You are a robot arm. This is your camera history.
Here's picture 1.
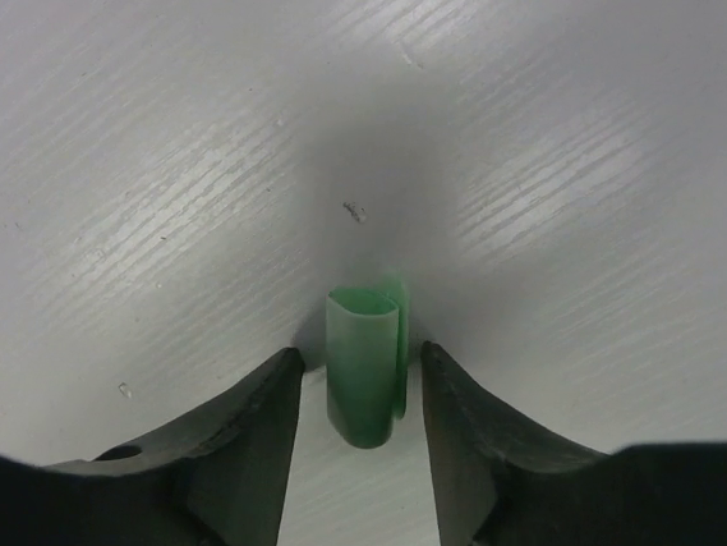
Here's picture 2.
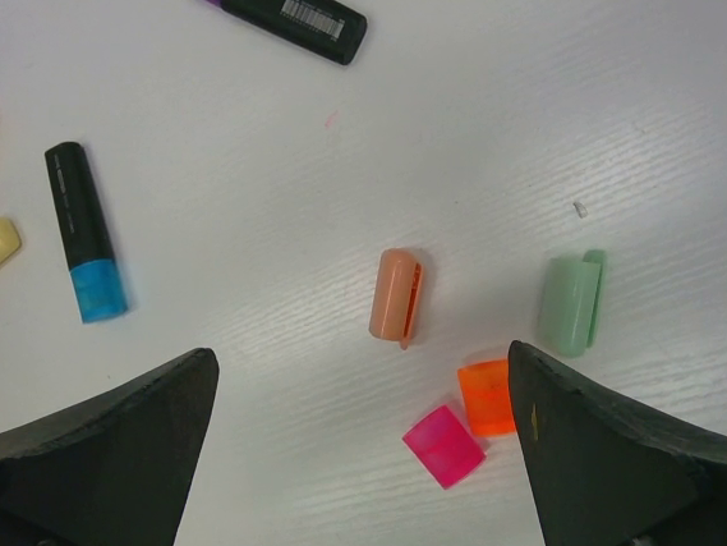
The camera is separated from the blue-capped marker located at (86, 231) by 11.2in.
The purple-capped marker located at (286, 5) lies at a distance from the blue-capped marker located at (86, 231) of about 6.5in.
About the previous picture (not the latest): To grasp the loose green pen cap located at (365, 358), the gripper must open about 0.9in.
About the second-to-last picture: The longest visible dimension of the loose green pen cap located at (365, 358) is 1.7in.
